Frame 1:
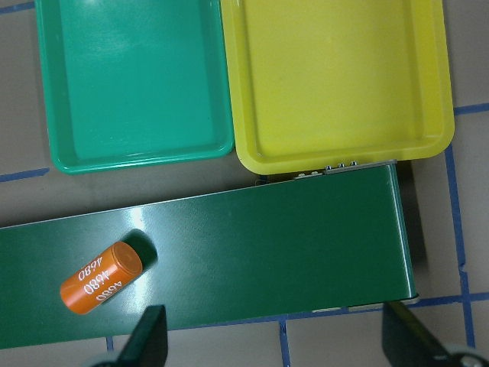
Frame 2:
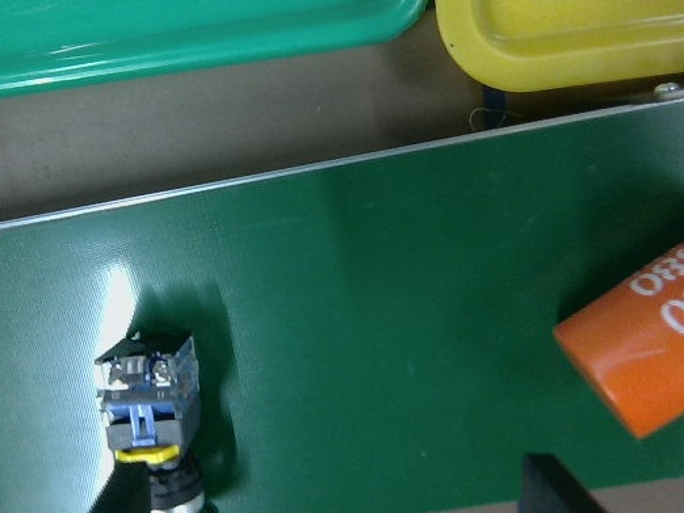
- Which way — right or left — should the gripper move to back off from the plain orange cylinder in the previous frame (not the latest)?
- Right.
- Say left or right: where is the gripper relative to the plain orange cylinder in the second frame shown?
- Left.
